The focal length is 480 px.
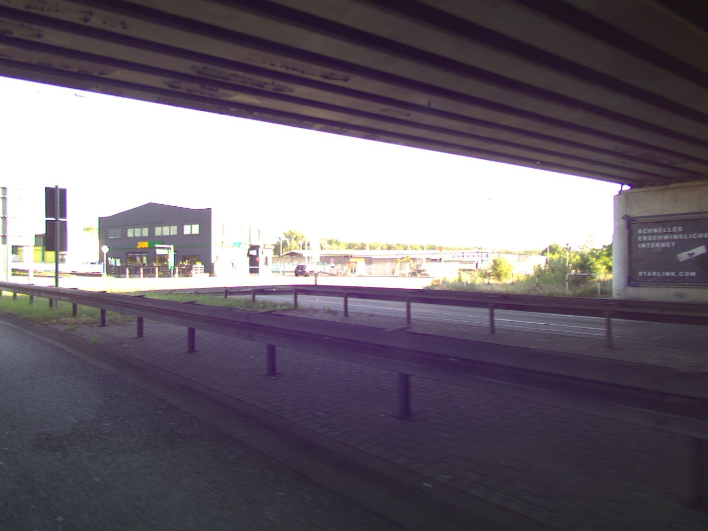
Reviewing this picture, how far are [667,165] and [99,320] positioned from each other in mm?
19721

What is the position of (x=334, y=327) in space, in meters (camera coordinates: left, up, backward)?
(0.41, -1.22, -9.70)

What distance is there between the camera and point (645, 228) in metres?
21.0

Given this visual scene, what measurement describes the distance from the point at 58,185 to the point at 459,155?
12492 mm

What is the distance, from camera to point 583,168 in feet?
64.1

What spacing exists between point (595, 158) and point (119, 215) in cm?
5299

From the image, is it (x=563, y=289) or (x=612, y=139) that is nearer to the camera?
(x=612, y=139)

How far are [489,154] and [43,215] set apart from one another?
13747 millimetres

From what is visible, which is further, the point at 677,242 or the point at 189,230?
the point at 189,230

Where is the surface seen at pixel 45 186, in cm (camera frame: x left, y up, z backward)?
(894, 220, -1309)

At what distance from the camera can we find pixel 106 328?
944 centimetres

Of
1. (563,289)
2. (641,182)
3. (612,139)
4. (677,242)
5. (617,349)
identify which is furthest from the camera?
(563,289)

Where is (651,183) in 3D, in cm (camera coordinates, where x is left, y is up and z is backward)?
(-1299, 352, -2197)

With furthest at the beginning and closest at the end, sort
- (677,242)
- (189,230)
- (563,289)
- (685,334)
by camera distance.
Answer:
(189,230) → (563,289) → (677,242) → (685,334)

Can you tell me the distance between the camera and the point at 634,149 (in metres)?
15.7

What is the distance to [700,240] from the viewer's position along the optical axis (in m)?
19.7

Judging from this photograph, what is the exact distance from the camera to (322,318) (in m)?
11.4

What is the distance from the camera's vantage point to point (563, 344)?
26.5 feet

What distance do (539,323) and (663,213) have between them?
37.6 ft

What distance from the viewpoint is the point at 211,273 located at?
50584 millimetres

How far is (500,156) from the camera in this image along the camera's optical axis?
16363mm

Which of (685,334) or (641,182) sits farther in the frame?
(641,182)

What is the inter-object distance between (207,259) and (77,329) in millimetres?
42906
